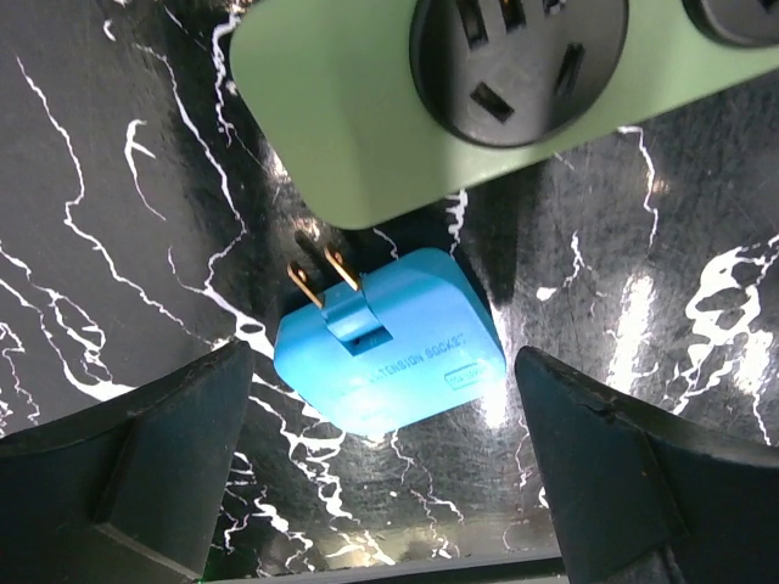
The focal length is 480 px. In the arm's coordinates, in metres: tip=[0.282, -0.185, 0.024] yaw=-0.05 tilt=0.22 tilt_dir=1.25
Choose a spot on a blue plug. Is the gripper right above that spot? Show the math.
Blue plug: pixel (398, 346)
Where the gripper would land: (385, 357)
Offset right in the image ≈ 0.004 m
Offset up in the image ≈ 0.007 m
Image right, in the arm's axes = (cos(yaw), sin(yaw)) = (cos(-0.05), sin(-0.05)) = (0.999, -0.050)
Image up, in the arm's axes = (-sin(yaw), cos(yaw)) = (0.050, 0.999)
Move = offset right · image right + offset up · image up = 0.004 · (0.999, -0.050) + 0.007 · (0.050, 0.999) = (0.004, 0.007) m
Goal = tip + move = (0.282, -0.185) + (0.004, 0.007) = (0.286, -0.178) m
Length of the move = √(0.004² + 0.007²) = 0.008 m
Lined up (within 0.02 m)? 0.008 < 0.02, so yes
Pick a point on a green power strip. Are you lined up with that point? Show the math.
Green power strip: pixel (320, 66)
Where the gripper would land: (385, 357)
Offset right in the image ≈ -0.012 m
Offset up in the image ≈ 0.087 m
Image right, in the arm's axes = (cos(yaw), sin(yaw)) = (cos(-0.05), sin(-0.05)) = (0.999, -0.050)
Image up, in the arm's axes = (-sin(yaw), cos(yaw)) = (0.050, 0.999)
Move = offset right · image right + offset up · image up = -0.012 · (0.999, -0.050) + 0.087 · (0.050, 0.999) = (-0.008, 0.088) m
Goal = tip + move = (0.282, -0.185) + (-0.008, 0.088) = (0.274, -0.097) m
Length of the move = √((-0.008)² + 0.088²) = 0.088 m
Lined up (within 0.02 m)? 0.088 ≥ 0.02, so no
